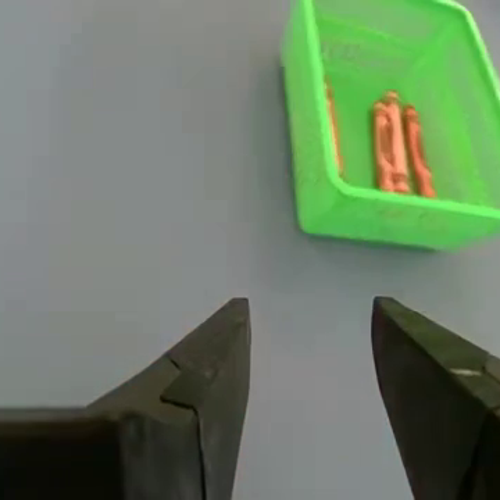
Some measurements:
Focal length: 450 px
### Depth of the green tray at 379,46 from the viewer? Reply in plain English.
I'd estimate 11.1 in.

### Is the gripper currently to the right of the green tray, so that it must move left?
no

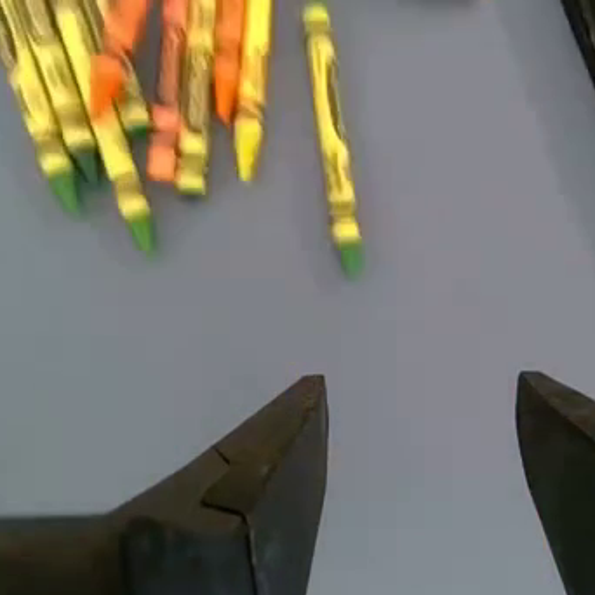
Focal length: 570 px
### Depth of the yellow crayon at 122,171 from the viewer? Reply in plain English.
I'd estimate 6.5 in.

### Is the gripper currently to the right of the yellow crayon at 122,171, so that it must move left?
yes

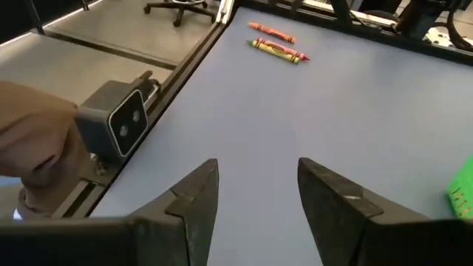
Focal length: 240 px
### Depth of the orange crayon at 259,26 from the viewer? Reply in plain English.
I'd estimate 17.0 in.

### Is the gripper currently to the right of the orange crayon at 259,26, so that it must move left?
no

